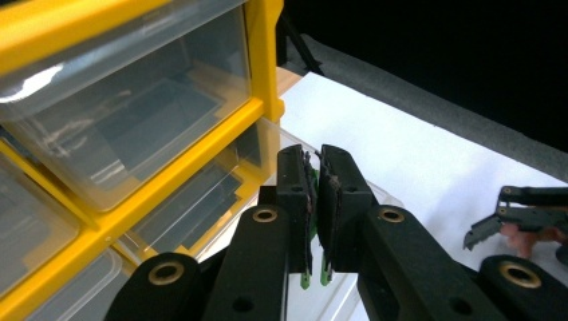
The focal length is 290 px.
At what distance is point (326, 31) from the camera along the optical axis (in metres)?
1.546

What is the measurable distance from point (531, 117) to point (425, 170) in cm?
111.3

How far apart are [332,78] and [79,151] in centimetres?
148.0

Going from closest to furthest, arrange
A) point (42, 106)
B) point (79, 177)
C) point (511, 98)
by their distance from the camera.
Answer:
1. point (42, 106)
2. point (79, 177)
3. point (511, 98)

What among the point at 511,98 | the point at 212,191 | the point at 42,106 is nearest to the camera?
the point at 42,106

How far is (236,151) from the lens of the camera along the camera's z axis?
0.886 feet

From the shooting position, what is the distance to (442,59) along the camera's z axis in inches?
49.37

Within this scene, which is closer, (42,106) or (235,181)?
(42,106)

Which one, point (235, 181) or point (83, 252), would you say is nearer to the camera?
point (83, 252)

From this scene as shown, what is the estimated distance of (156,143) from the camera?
0.492 feet

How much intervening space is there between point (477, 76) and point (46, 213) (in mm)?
1466

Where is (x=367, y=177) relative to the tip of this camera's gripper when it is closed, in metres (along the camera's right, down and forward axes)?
(0.110, 0.016, 0.304)

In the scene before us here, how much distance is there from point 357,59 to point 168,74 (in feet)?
5.224

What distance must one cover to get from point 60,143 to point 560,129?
61.46 inches

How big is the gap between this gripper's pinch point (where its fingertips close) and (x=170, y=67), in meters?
0.084

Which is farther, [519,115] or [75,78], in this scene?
[519,115]

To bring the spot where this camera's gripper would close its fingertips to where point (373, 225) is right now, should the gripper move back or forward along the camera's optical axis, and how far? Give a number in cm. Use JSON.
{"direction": "back", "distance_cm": 4.3}

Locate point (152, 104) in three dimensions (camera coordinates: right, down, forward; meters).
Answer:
(-0.063, -0.027, 0.137)

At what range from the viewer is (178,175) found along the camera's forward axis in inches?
6.49

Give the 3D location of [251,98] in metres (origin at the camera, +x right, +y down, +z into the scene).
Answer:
(-0.022, -0.042, 0.197)

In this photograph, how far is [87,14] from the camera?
3.45 inches

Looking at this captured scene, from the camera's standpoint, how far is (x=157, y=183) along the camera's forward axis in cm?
15.8

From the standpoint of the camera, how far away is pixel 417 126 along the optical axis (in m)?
0.479

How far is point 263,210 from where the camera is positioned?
0.076 metres

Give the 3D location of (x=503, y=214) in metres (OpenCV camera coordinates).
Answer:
(0.205, 0.050, 0.270)

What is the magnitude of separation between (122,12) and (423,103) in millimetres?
1477

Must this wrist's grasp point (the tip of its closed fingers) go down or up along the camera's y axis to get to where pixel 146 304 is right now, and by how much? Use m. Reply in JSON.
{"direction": "down", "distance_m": 0.018}
